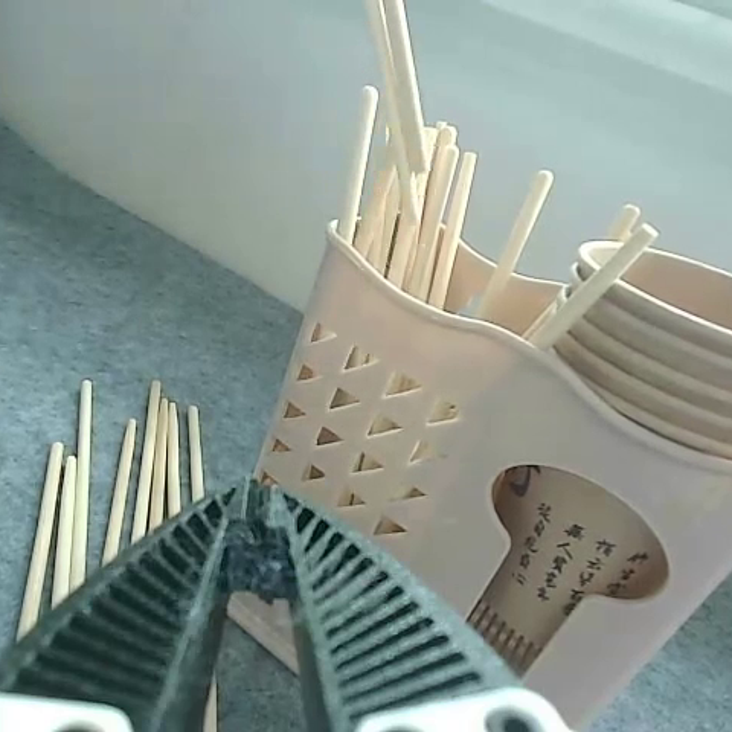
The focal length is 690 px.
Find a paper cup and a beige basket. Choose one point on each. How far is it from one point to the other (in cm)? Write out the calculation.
Paper cup: pixel (581, 542), depth: about 19.5 cm
Beige basket: pixel (412, 403), depth: about 20.4 cm
Difference across the image: about 6.0 cm
Depth difference = 20.4 - 19.5 = 0.9 cm
Straight-line distance = sqrt(difference across the image^2 + depth difference^2) = sqrt(6.0^2 + 0.9^2) = 6.1 cm
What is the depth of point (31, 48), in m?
0.621
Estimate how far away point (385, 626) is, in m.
0.090
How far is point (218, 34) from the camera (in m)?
0.521
